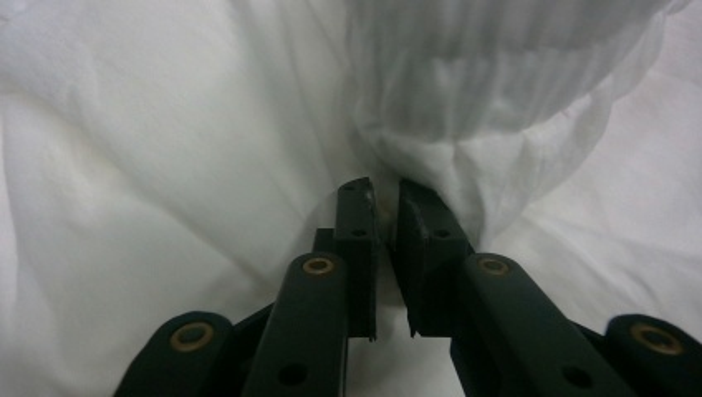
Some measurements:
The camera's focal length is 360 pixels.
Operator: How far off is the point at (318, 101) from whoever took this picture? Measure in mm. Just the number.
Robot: 132
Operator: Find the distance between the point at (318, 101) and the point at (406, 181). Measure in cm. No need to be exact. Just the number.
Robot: 5
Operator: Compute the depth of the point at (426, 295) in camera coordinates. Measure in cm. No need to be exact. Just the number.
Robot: 8
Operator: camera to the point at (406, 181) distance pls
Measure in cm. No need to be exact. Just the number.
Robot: 11
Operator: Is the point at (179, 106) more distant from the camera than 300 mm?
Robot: No.
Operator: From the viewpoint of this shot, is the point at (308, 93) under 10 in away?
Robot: Yes.
